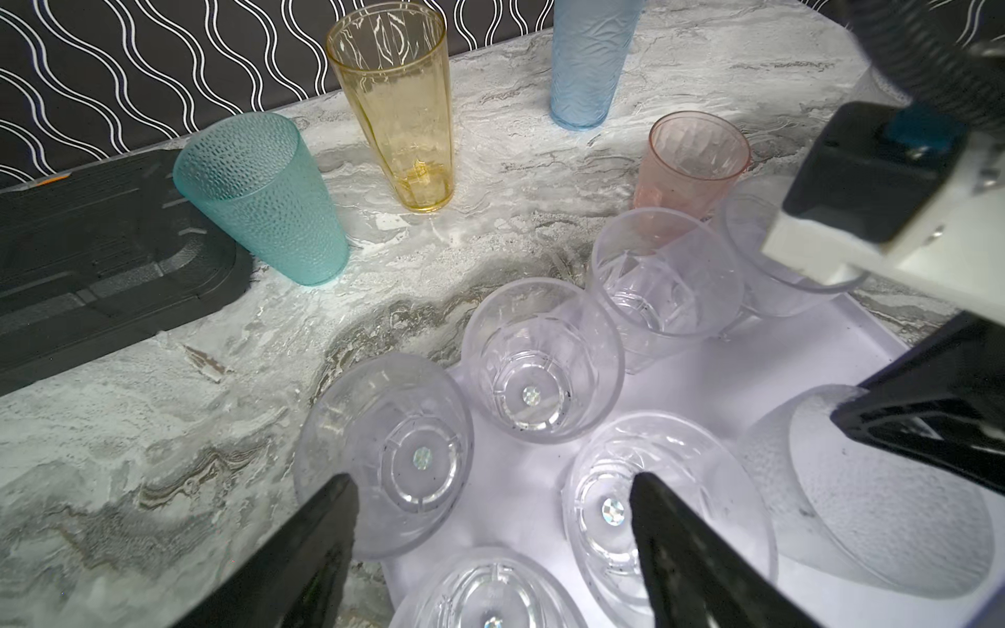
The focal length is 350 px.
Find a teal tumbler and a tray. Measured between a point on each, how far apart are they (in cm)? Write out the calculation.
Teal tumbler: at (246, 168), depth ≈ 26.2 cm
Tray: at (724, 382), depth ≈ 25.8 cm
Gap across the image ≈ 38.3 cm
Depth gap = 26.2 - 25.8 = 0.4 cm
Distance = √(gap across the image² + depth gap²) = √(38.3² + 0.4²) = 38.3 cm
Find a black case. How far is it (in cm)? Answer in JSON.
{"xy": [116, 262], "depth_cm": 24.9}
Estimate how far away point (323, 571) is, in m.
0.08
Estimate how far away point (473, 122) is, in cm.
41.0
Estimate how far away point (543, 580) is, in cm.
20.8
